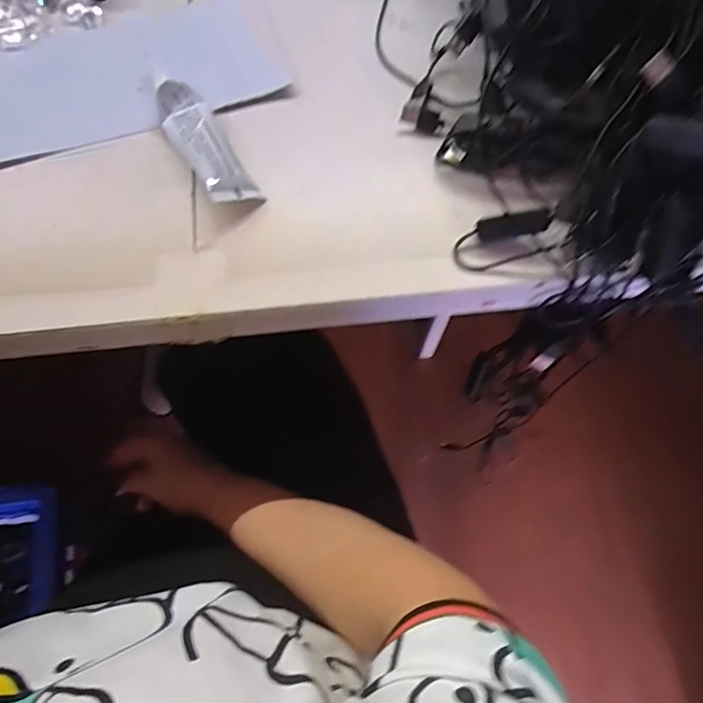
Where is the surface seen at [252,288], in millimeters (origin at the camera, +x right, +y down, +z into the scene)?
(-61, -38, 316)

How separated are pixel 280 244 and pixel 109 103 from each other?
32.0 centimetres

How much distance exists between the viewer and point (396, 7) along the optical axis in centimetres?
43.6

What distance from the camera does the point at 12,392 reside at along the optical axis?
20.11 inches

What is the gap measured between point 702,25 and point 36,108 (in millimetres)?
537

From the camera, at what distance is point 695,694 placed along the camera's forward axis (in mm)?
889

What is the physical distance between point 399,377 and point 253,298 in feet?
2.75

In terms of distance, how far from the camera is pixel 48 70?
0.45 meters

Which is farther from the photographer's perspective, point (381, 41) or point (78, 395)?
point (78, 395)

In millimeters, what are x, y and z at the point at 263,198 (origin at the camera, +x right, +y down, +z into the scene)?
(-59, -102, 350)

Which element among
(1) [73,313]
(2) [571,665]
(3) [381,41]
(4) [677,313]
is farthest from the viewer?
(2) [571,665]

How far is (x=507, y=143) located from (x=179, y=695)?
35.5 centimetres

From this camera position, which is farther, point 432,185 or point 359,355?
point 359,355

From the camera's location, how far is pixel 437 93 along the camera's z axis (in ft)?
1.29

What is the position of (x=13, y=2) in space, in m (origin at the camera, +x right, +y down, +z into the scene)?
(-0.266, -0.273, 0.415)

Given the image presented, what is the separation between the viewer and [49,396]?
1.733 feet

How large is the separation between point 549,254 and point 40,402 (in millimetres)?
504

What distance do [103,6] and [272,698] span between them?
1.668ft

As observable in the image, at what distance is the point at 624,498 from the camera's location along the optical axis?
1038 mm

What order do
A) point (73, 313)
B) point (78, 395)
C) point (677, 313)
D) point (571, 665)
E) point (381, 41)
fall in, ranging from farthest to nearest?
point (571, 665)
point (78, 395)
point (381, 41)
point (677, 313)
point (73, 313)

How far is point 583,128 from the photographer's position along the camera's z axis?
34.0cm

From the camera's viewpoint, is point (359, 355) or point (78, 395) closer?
point (78, 395)

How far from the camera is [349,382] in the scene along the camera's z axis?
0.69 m
